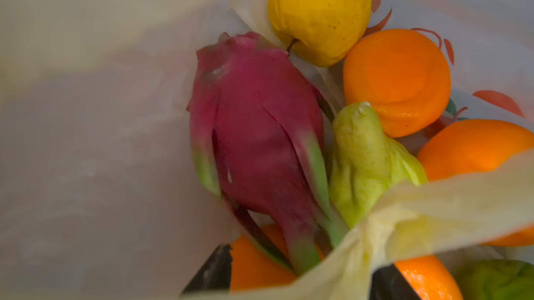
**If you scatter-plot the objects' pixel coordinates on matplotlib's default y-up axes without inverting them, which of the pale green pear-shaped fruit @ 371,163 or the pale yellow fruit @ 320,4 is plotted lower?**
the pale yellow fruit

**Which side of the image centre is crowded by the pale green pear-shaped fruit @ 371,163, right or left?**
right

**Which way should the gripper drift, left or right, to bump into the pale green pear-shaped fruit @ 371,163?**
right

